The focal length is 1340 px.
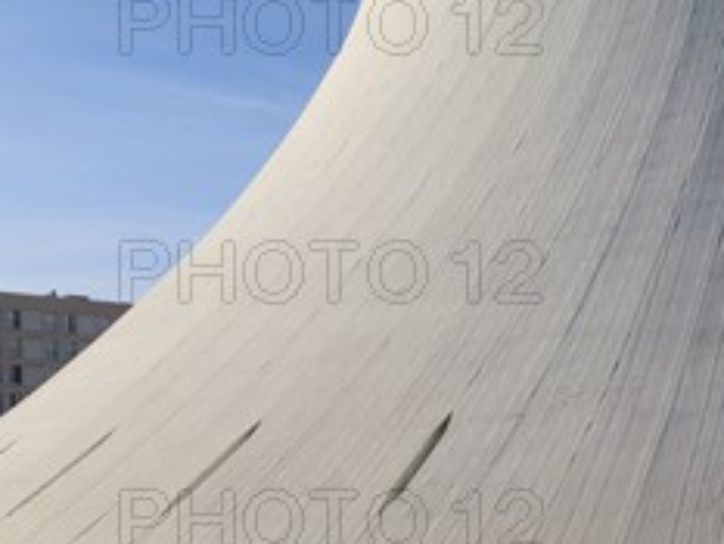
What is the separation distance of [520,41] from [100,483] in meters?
8.43

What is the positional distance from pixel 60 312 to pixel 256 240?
141 feet

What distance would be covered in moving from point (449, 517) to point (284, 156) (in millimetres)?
8956

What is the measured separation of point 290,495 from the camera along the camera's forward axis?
48.8 feet

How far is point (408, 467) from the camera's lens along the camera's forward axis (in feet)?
48.3

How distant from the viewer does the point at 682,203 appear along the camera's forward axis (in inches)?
639

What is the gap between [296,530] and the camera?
14491 mm

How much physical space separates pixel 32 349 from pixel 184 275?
134 feet

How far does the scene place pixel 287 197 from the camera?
20024 millimetres

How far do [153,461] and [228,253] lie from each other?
453 centimetres

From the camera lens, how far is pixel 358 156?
1960 cm

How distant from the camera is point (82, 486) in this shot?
54.8ft

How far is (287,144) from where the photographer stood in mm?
21844

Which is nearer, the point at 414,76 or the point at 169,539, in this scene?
the point at 169,539

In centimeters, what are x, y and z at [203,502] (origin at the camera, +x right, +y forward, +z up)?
(-179, 1520, -261)

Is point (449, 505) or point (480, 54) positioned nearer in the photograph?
point (449, 505)

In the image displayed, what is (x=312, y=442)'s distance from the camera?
15517mm

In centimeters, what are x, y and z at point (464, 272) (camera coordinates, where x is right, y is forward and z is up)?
(129, 1688, -1)

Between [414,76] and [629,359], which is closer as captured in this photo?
[629,359]

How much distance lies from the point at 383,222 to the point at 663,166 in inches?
149

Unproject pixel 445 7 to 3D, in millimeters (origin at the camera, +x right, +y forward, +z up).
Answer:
(1279, 20540, 3970)
